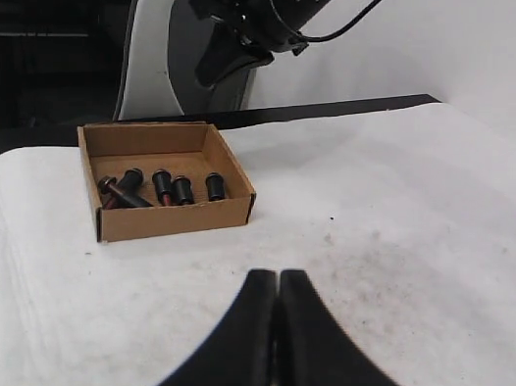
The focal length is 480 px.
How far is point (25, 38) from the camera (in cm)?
214.2
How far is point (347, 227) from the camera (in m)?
0.540
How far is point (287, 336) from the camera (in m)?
0.092
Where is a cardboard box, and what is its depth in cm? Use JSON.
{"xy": [190, 150], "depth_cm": 60.7}
